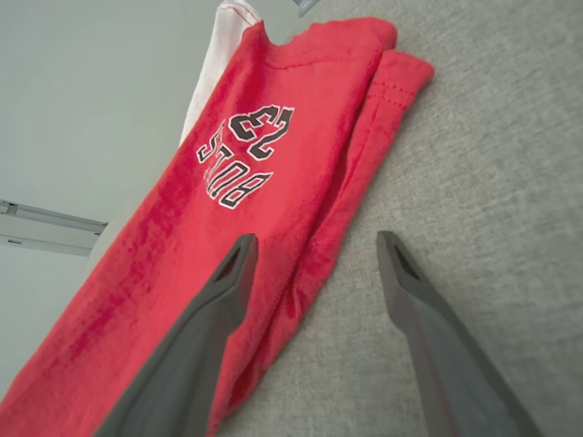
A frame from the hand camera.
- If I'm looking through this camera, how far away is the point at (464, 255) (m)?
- 0.083m
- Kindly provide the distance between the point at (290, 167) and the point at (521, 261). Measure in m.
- 0.089m
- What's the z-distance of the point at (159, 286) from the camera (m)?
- 0.158m
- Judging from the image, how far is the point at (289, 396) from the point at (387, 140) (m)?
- 0.103m
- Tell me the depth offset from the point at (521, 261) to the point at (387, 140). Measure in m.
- 0.034m
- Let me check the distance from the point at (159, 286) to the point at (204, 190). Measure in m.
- 0.055m
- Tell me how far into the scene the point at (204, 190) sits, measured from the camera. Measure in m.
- 0.163m
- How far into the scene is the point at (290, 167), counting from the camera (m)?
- 0.131m
